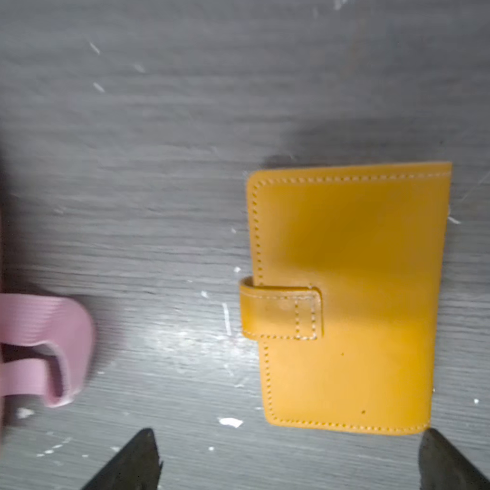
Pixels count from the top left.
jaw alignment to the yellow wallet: right 2 centimeters and up 2 centimeters
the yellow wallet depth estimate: 12 centimeters
